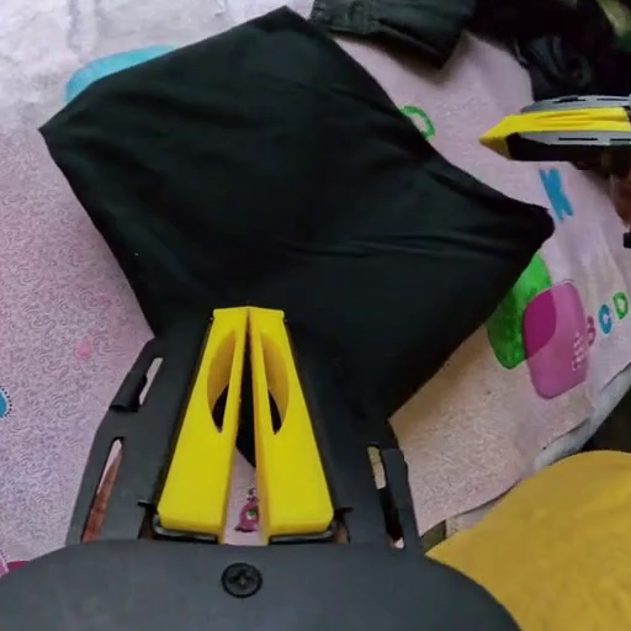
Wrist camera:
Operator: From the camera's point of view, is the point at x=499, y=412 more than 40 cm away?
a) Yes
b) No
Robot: b) No
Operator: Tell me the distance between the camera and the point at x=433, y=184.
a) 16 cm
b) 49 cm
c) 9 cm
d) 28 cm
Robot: d) 28 cm
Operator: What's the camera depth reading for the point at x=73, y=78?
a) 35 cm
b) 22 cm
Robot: b) 22 cm
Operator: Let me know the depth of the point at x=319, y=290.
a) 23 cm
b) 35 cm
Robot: a) 23 cm
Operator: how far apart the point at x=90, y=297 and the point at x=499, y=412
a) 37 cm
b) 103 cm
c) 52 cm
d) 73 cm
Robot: a) 37 cm
